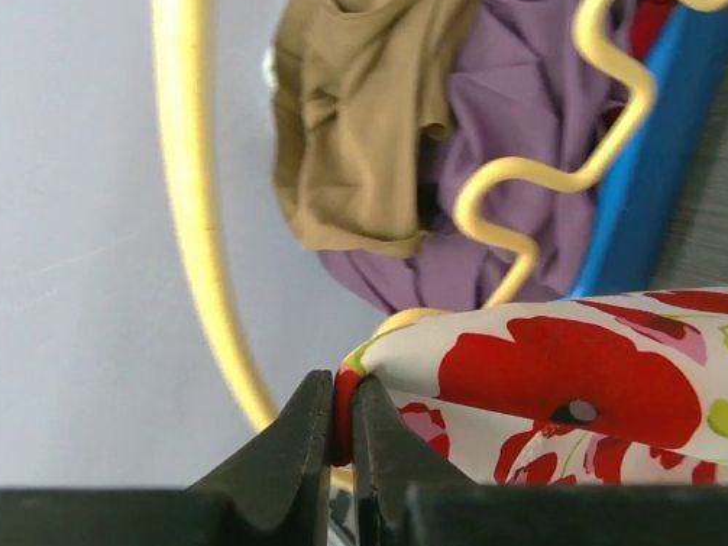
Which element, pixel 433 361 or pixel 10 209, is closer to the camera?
pixel 433 361

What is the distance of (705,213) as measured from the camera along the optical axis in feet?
1.651

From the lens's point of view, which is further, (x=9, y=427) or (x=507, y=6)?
(x=9, y=427)

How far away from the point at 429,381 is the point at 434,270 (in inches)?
14.45

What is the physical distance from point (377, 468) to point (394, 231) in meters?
0.408

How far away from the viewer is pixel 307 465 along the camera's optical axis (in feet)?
0.281

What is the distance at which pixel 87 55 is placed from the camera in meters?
0.583

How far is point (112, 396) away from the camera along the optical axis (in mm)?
677

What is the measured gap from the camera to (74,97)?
58.6cm

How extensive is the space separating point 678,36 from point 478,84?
5.23 inches

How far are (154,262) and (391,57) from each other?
33.3 cm

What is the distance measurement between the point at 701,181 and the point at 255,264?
0.460m

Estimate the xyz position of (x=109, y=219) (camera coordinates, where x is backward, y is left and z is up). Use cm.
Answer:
(-62.9, 25.7, 5.4)

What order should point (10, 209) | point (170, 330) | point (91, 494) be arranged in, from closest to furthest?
point (91, 494) → point (10, 209) → point (170, 330)

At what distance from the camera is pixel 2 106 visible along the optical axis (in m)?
0.555

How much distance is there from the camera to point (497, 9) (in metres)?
0.482

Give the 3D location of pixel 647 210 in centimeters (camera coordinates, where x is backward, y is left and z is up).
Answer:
(-47.6, -21.3, 4.6)

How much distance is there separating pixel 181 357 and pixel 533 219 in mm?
444

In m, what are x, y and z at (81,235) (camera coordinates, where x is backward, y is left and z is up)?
(-0.619, 0.281, 0.037)

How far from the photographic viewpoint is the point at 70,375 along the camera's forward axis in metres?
0.646

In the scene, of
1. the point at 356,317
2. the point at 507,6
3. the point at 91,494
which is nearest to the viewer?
the point at 91,494

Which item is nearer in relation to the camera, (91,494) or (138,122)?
(91,494)

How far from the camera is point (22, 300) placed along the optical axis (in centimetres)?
60.3
